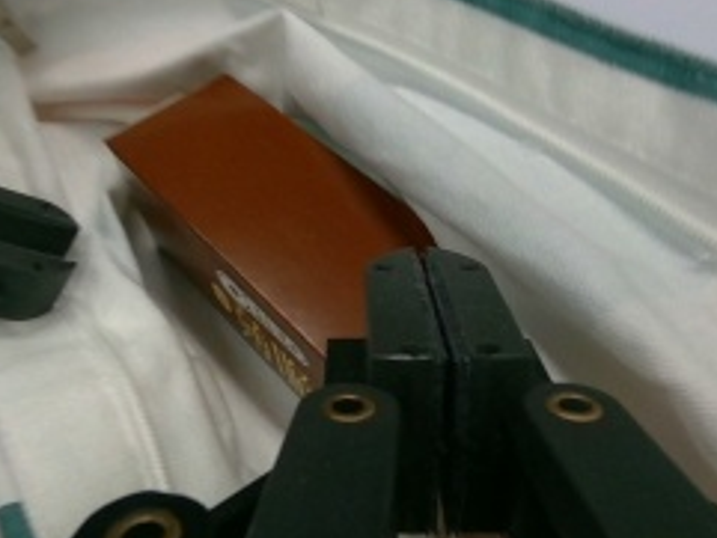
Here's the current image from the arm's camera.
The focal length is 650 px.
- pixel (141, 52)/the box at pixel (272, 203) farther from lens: Pixel (141, 52)
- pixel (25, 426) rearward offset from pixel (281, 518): 0.113 m
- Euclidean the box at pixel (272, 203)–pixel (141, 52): 0.088 m
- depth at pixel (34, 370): 0.179 m
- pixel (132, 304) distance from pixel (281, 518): 0.149 m
